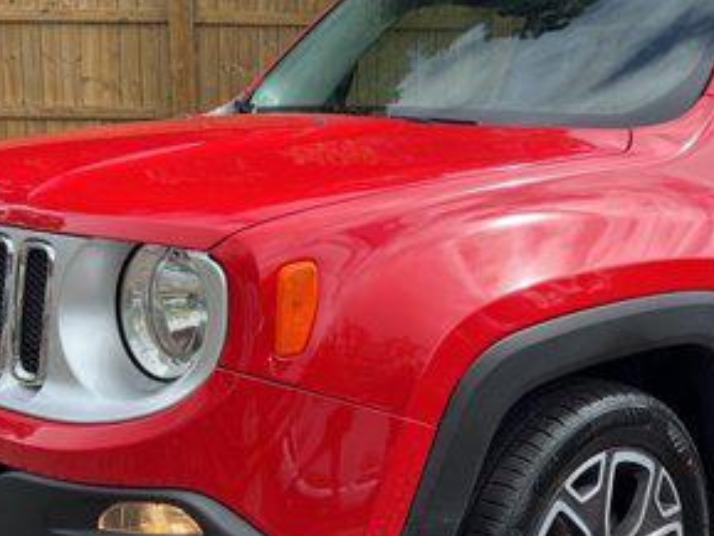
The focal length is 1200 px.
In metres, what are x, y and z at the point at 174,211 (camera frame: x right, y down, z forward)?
(-0.30, -0.09, 2.07)

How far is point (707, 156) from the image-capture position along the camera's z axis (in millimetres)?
2563

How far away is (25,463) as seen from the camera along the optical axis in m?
2.03

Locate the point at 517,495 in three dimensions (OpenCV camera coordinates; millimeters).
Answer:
(288, 409, 2123)

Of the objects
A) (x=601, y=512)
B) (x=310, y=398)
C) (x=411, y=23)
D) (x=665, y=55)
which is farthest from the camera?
(x=411, y=23)

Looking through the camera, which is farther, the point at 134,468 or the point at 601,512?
the point at 601,512

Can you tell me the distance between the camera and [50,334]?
2.10 m

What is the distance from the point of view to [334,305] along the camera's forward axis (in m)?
1.95

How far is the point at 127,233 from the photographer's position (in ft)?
6.69

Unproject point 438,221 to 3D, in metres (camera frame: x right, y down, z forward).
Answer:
(0.14, -0.08, 2.08)

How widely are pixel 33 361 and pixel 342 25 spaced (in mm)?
1871

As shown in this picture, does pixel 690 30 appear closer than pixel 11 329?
No

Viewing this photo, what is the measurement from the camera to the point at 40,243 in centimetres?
216

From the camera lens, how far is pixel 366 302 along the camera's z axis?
6.46 ft

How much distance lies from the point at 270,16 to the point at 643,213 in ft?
22.2

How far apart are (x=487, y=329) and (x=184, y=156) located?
78 centimetres

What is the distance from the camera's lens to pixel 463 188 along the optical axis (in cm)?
219

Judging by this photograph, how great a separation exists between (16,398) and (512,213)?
0.93 metres

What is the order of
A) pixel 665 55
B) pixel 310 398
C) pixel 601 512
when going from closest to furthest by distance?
pixel 310 398
pixel 601 512
pixel 665 55

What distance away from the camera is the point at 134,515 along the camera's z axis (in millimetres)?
1954

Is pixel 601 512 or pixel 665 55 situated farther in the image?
pixel 665 55

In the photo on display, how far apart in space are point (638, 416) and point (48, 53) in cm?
753

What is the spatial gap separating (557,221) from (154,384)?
79cm
